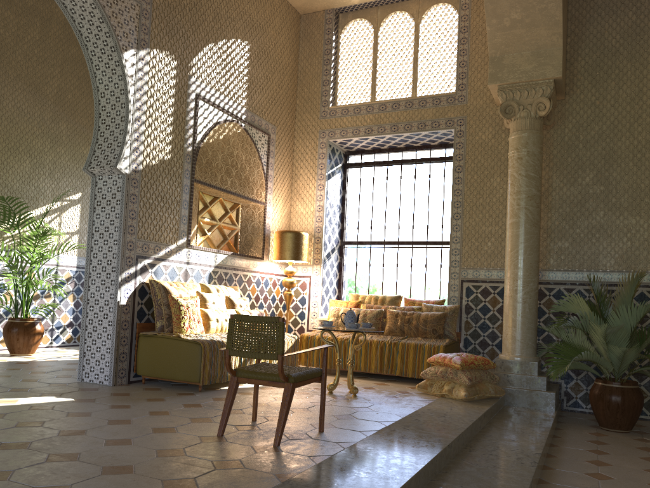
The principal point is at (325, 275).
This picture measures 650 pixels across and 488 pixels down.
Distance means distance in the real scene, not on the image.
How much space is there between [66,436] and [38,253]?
7.36 metres

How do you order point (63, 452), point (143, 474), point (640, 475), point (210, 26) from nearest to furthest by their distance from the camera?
point (143, 474) < point (63, 452) < point (640, 475) < point (210, 26)

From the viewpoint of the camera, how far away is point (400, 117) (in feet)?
38.7

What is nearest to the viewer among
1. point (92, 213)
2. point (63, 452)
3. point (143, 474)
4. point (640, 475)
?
point (143, 474)

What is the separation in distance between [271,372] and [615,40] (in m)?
8.99

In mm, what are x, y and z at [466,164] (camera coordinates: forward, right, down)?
(11147, 2814, -2190)

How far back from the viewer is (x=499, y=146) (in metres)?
10.9

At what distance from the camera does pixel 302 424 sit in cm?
623

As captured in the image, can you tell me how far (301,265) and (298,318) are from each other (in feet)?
3.87

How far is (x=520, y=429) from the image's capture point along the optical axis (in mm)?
7475

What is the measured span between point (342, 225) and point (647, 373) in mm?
6964

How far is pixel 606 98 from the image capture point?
33.3 feet

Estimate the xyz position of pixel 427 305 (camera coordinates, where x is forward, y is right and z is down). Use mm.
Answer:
(10875, 1984, 590)

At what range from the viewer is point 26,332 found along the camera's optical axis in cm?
1110

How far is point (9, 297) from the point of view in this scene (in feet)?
39.7

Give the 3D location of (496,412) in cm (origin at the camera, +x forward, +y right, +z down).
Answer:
(851, 259, 207)

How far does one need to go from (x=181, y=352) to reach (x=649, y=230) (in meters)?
8.07

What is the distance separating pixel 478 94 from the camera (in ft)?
36.5

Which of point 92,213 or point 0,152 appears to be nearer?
point 92,213

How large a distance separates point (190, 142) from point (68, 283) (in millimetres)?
5984

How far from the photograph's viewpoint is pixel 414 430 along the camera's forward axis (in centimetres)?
624

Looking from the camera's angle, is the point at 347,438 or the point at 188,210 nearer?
the point at 347,438
